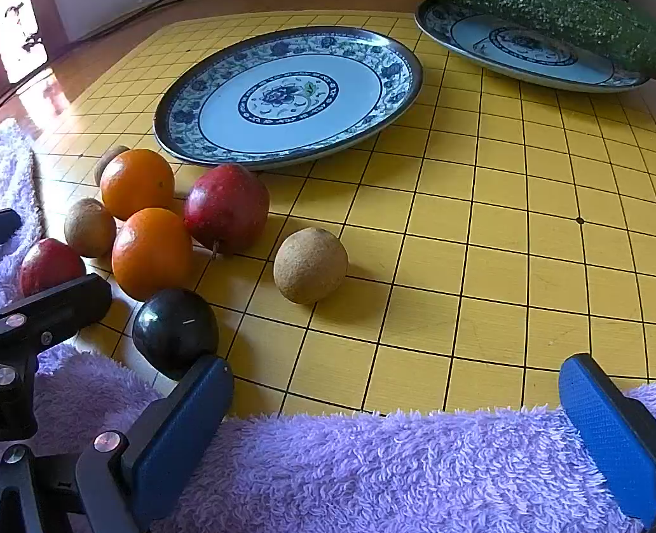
- At what distance from the camera does the point at x=186, y=409 appear (centimetres)? Answer in a sentence.
- The depth of the point at x=186, y=409 is 8.4 cm.
- How far is it from the point at x=392, y=61 over to the point at x=150, y=92 (centimetres)? Answer in a sentence.
- As the crow flies, the point at x=392, y=61 to the point at x=150, y=92 is 17.4 cm.
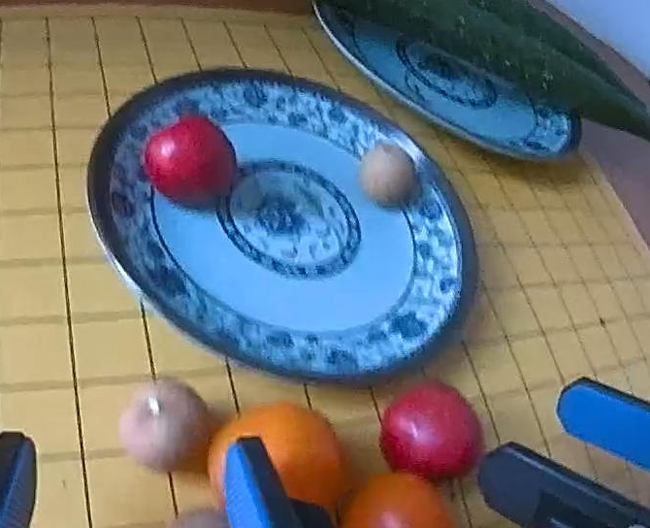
- At what distance from the camera does the point at x=164, y=415 appear (centimetres)? Answer in a sentence.
- The depth of the point at x=164, y=415 is 14.0 cm.
- How far is it from the point at x=558, y=45 over to the point at x=279, y=110 (centimetres)? Answer in a sentence.
- As the crow flies, the point at x=558, y=45 to the point at x=279, y=110 is 20.3 cm.
